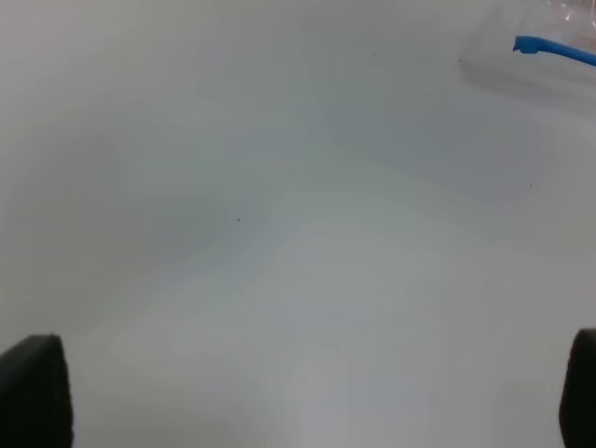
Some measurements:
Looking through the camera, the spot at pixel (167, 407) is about 41.5cm away.
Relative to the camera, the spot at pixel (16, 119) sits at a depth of 51.9cm.
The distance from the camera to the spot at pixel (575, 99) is 52.4cm.
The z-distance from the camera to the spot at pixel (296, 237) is 47.0cm.
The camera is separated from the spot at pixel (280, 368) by 42.7cm.
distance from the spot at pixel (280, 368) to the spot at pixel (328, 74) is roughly 23.8cm
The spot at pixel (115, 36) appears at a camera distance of 55.7cm.
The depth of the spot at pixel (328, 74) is 53.7cm.
